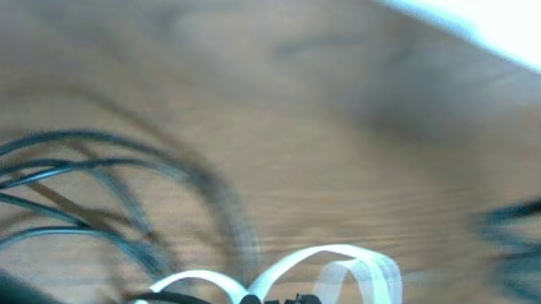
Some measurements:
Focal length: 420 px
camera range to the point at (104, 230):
270 millimetres
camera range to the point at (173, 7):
329 millimetres
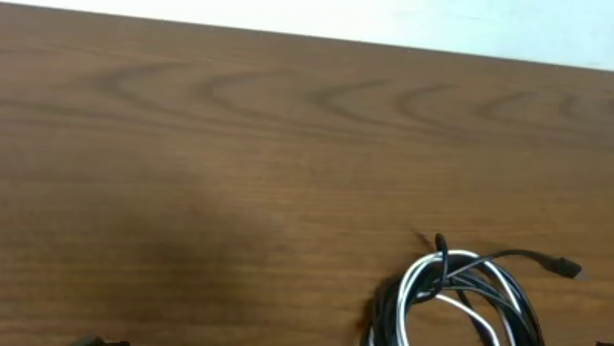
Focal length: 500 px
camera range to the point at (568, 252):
461 millimetres
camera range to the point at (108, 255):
365 millimetres
